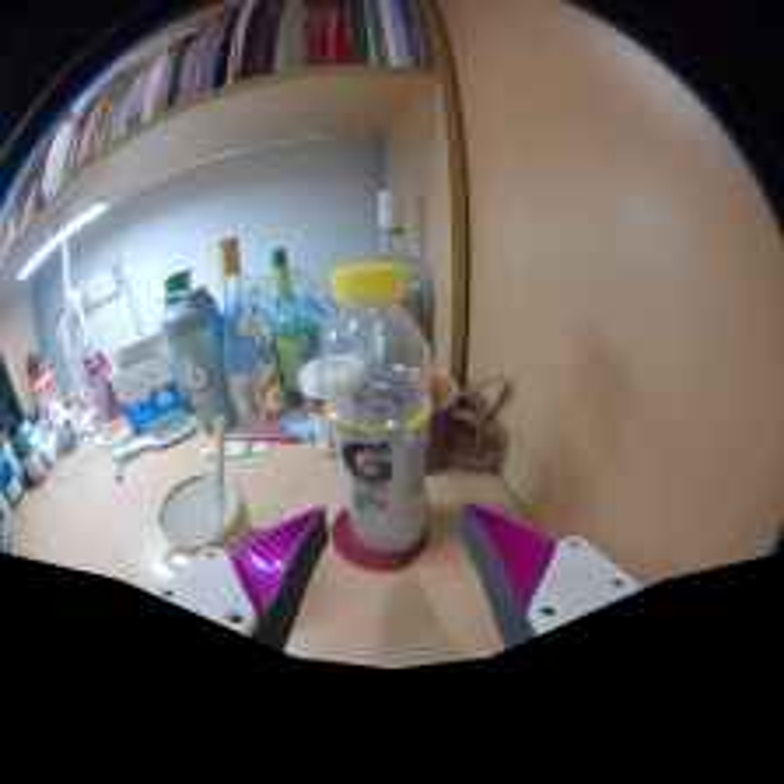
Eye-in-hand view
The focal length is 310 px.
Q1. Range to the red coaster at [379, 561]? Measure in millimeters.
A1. approximately 251 millimeters

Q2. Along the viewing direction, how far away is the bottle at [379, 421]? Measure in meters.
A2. approximately 0.173 meters

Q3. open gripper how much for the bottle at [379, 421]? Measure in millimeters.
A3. approximately 63 millimeters

